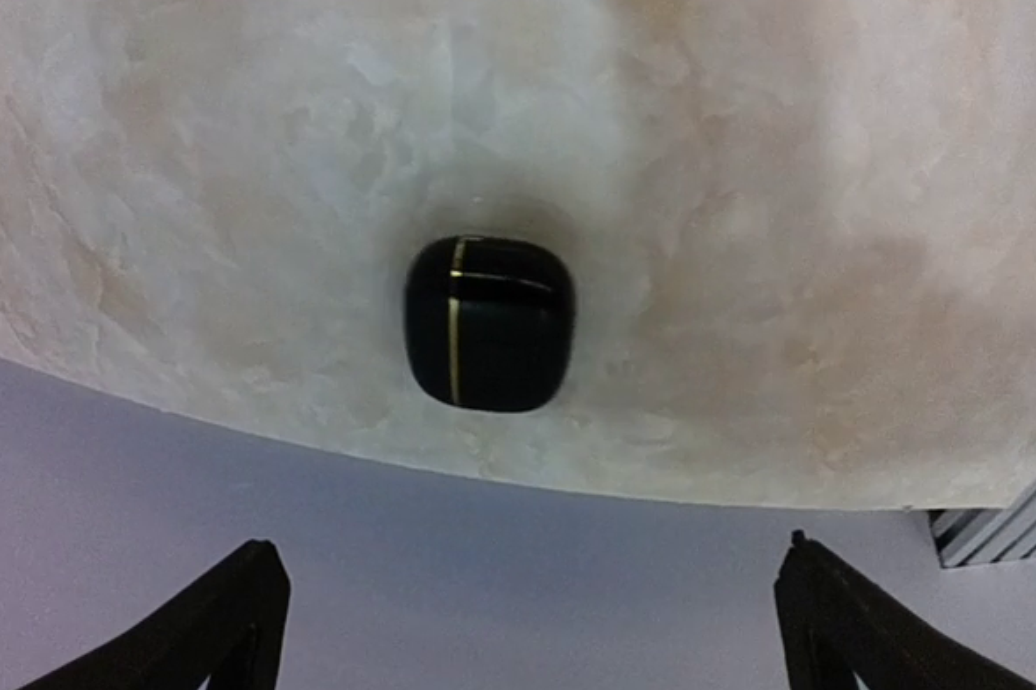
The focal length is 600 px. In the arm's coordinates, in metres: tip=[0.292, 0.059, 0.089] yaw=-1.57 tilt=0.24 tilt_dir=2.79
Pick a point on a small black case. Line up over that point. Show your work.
Small black case: pixel (488, 301)
Going straight down, the gripper lands at: (554, 319)
Gap right in the image ≈ -0.017 m
Gap up in the image ≈ 0.005 m
Image right, in the arm's axes = (cos(yaw), sin(yaw)) = (cos(-1.57), sin(-1.57)) = (0.001, -1.000)
Image up, in the arm's axes = (-sin(yaw), cos(yaw)) = (1.000, 0.001)
Move = gap right × image right + gap up × image up = -0.017 × (0.001, -1.000) + 0.005 × (1.000, 0.001) = (0.005, 0.017) m
New position = tip + move = (0.292, 0.059) + (0.005, 0.017) = (0.297, 0.076) m
Distance to move = √(0.005² + 0.017²) = 0.018 m
Lined up before the move (within 0.02 m)? 0.018 < 0.02, so yes
